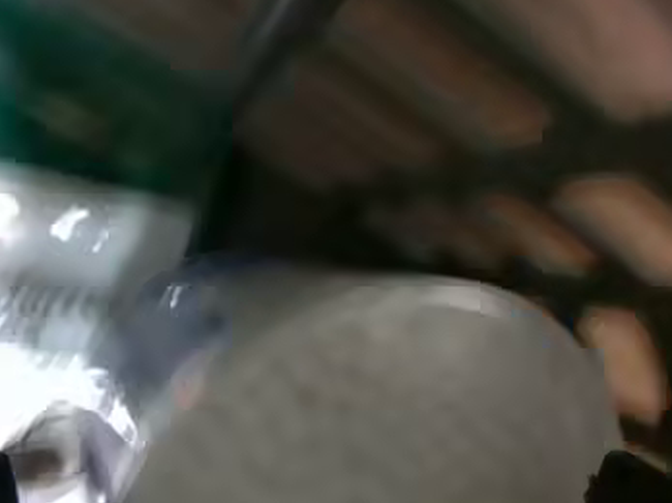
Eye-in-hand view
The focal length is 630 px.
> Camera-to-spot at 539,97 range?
0.063 meters.
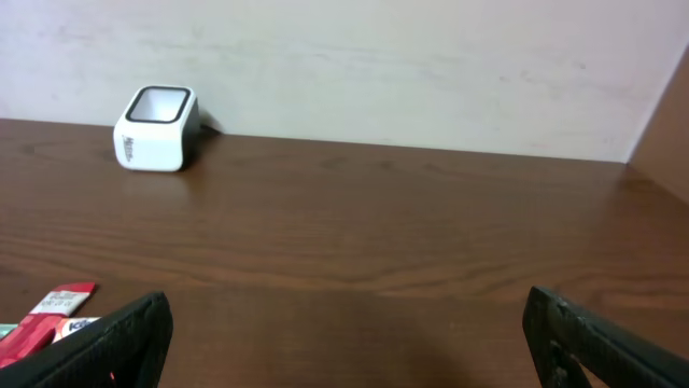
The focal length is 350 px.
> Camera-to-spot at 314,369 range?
0.250 meters.
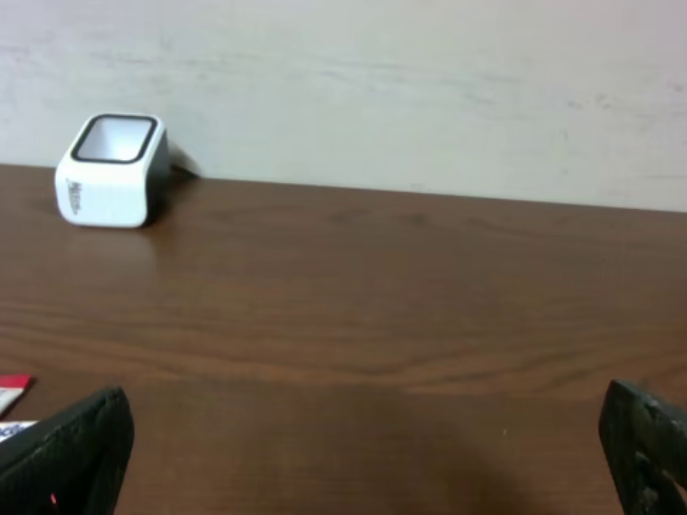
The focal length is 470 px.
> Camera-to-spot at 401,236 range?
0.497 meters.
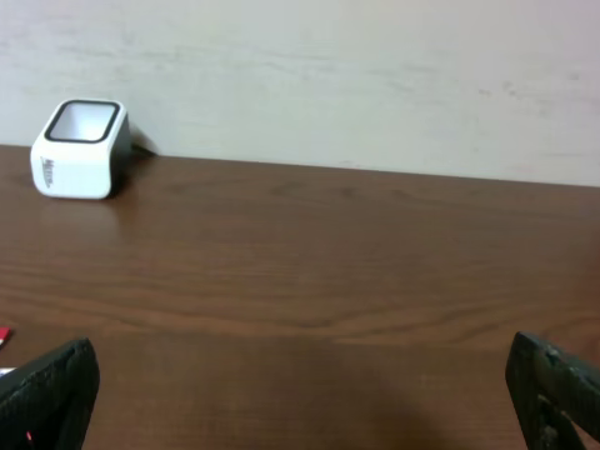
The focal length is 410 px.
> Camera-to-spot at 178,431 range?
0.244 meters.
